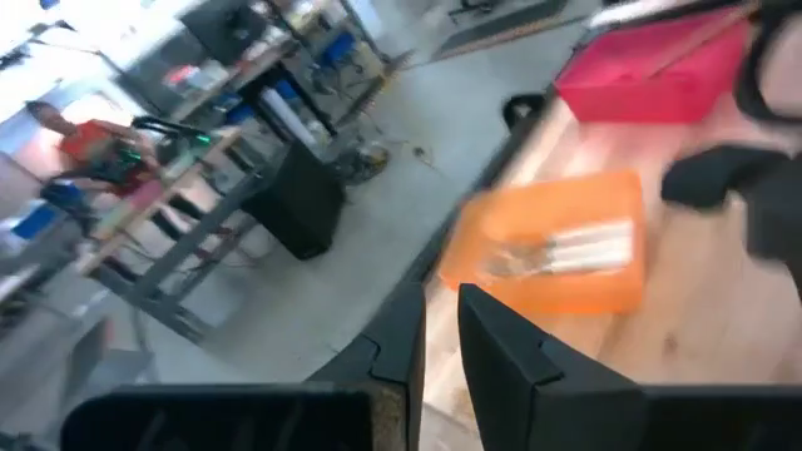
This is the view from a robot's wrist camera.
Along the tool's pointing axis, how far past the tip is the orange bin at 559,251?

30.1 cm.

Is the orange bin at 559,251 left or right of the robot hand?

Right.

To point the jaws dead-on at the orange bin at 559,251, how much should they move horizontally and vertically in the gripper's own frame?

Right 15.3 cm, down 11.4 cm.

